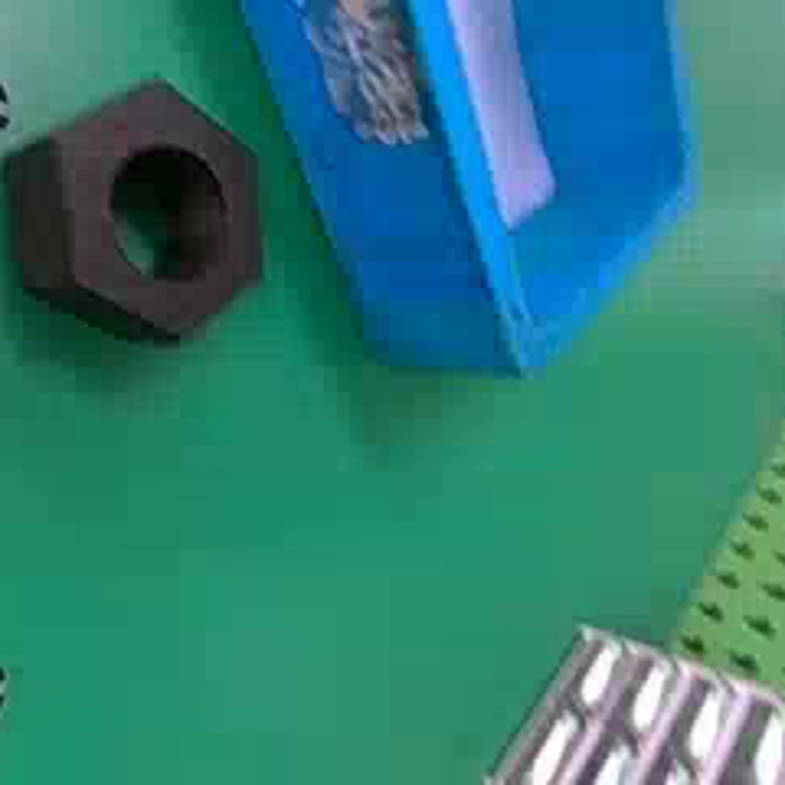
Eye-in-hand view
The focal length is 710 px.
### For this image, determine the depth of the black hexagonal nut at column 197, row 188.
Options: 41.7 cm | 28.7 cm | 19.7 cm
28.7 cm

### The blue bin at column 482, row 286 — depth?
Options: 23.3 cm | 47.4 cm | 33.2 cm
33.2 cm

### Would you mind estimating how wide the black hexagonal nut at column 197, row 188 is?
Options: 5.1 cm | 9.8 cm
9.8 cm

